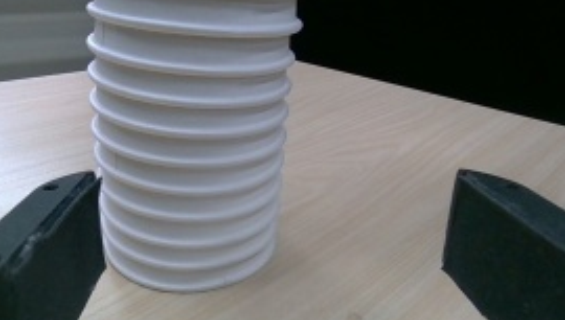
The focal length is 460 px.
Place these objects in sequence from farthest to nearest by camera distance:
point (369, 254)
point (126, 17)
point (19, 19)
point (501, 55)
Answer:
point (19, 19) > point (501, 55) > point (369, 254) > point (126, 17)

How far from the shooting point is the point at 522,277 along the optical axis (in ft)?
0.27

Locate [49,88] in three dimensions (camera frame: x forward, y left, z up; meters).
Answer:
(0.453, 0.246, 0.075)

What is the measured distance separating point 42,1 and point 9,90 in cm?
126.2

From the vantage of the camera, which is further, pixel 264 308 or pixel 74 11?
pixel 74 11

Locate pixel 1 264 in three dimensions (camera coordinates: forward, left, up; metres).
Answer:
(0.059, 0.040, -0.015)

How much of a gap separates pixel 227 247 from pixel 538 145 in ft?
1.12

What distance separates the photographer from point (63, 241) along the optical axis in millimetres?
76

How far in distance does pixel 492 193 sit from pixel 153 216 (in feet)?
0.42

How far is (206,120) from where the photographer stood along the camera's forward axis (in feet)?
0.55

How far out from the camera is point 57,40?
1.55 meters

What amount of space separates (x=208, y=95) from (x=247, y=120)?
20 millimetres

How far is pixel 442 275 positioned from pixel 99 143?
0.570ft

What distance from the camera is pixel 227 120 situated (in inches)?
6.76

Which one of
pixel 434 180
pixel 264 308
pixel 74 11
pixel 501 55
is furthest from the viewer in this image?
pixel 74 11

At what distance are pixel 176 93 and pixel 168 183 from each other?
0.120 feet

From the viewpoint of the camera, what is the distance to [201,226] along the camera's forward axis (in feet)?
0.61

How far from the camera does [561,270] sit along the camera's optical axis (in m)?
0.07

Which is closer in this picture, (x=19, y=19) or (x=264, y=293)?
(x=264, y=293)

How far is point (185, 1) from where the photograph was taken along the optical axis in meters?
0.15

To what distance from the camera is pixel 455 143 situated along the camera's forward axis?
408 mm

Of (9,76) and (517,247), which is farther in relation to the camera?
(9,76)

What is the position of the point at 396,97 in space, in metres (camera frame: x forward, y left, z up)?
(0.533, -0.127, 0.071)
